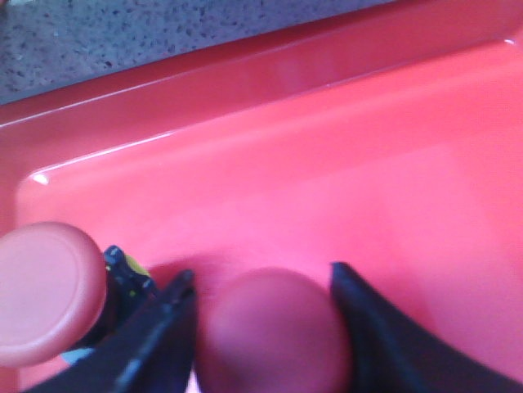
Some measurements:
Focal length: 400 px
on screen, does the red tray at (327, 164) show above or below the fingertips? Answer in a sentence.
The red tray at (327, 164) appears above the fingertips in the shot.

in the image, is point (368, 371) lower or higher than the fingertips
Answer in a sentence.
In the image, point (368, 371) appears lower than the fingertips.

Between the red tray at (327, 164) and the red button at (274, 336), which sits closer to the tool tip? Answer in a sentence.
Closest is the red button.

